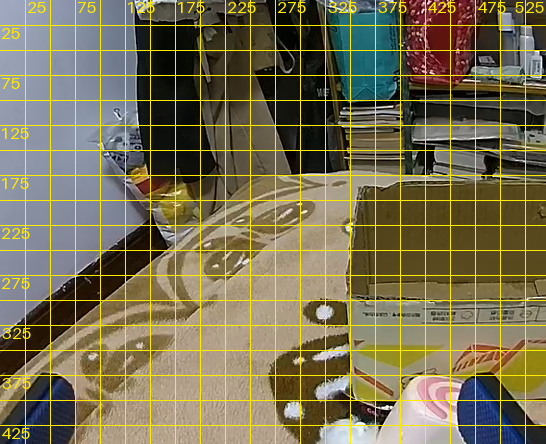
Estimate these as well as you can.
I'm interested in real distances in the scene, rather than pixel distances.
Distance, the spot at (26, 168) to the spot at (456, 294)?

1099mm

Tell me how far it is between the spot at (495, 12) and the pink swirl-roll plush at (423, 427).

1201mm

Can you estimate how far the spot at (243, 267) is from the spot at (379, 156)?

833mm

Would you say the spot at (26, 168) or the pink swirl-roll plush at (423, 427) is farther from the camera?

the spot at (26, 168)

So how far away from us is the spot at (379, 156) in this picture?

1231mm

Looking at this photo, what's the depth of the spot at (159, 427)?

341mm

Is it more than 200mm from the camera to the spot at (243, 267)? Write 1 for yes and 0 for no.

1

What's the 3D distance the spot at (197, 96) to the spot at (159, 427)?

982mm

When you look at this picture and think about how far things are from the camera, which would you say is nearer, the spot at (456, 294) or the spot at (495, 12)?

the spot at (456, 294)

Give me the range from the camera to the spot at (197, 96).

1181mm

